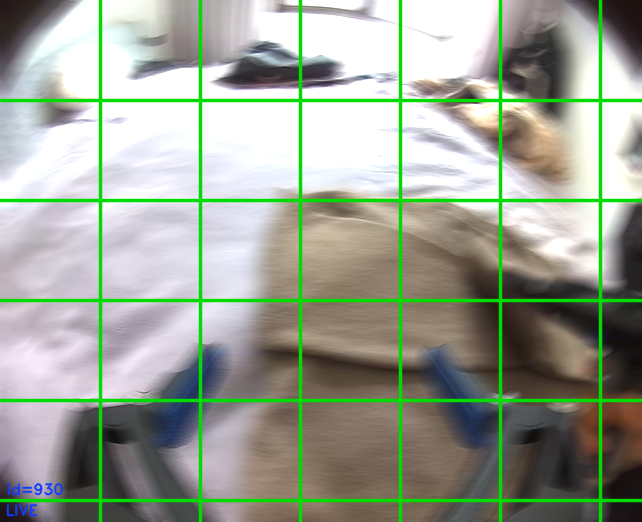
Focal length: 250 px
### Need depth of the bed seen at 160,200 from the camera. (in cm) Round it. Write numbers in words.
Twenty-two centimetres

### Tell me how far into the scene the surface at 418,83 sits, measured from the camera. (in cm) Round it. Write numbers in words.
Sixty-three centimetres

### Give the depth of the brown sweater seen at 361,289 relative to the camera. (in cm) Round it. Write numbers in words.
Nineteen centimetres

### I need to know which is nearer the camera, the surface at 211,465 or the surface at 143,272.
The surface at 211,465

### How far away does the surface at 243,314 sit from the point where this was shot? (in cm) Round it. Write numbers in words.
Seventeen centimetres

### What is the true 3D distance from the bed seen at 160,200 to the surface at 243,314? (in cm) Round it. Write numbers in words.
Seventeen centimetres

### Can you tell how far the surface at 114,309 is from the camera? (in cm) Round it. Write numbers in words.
Fifteen centimetres

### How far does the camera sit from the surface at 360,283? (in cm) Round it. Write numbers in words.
Nineteen centimetres

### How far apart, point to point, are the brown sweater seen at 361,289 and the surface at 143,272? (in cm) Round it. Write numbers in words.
Nineteen centimetres

